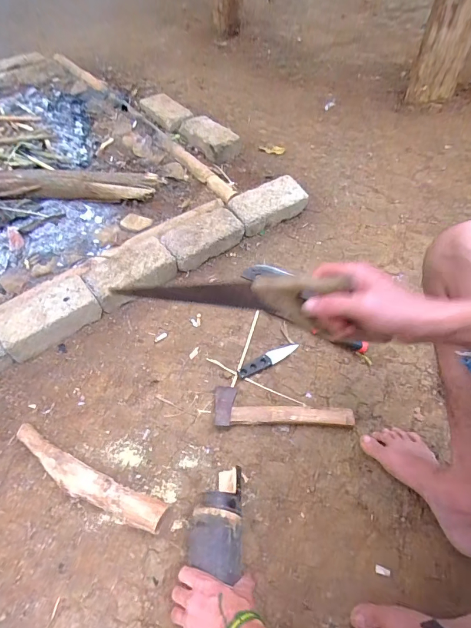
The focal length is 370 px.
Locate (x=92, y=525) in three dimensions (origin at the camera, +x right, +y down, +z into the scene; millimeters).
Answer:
(-249, 367, 640)

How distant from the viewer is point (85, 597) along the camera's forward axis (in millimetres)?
580

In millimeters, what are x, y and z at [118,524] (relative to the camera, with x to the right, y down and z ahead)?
(-203, 364, 638)

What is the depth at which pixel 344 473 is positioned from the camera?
0.666 m

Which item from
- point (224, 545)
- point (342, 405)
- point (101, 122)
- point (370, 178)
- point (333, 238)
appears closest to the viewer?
point (224, 545)

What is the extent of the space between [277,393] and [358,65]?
1.657 metres

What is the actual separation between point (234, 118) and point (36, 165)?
2.419ft

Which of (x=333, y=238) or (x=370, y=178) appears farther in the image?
(x=370, y=178)

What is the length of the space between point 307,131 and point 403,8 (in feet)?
4.474

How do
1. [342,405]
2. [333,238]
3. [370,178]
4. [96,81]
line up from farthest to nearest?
[96,81], [370,178], [333,238], [342,405]

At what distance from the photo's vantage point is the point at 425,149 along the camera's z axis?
1.231 m

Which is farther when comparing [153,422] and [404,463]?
[153,422]

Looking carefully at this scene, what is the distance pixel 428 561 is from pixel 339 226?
787 mm

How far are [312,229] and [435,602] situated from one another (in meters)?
0.832

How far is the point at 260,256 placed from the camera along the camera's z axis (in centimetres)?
98.2

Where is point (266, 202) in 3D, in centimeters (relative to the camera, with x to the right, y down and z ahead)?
(8.6, -30.5, 100.5)

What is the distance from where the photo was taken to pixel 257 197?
1.012 meters

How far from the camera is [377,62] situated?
5.303 feet

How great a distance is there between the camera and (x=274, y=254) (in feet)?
3.231

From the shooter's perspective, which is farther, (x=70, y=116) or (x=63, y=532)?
(x=70, y=116)

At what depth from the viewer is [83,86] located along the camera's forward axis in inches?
57.70

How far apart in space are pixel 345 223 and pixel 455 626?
2.866 feet

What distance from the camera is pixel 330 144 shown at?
128.1cm
